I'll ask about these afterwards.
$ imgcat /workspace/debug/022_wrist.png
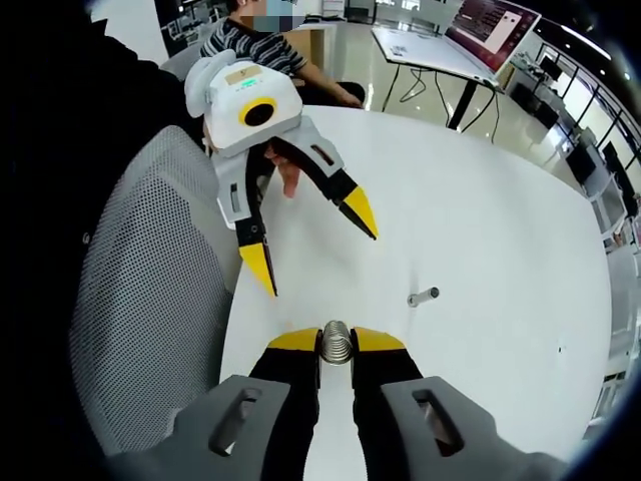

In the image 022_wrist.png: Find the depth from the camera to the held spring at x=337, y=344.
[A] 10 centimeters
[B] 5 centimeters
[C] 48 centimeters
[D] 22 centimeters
[A]
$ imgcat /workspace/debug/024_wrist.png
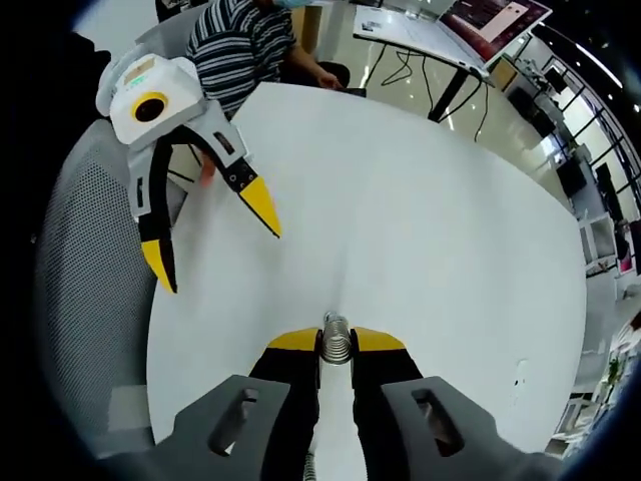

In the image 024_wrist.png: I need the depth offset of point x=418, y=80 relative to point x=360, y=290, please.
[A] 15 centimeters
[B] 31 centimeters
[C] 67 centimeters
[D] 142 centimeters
[D]
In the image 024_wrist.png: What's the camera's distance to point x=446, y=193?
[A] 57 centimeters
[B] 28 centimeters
[B]
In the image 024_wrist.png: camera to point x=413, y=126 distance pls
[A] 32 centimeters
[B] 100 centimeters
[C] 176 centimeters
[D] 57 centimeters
[A]
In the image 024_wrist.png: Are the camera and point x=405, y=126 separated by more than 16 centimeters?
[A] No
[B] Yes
[B]
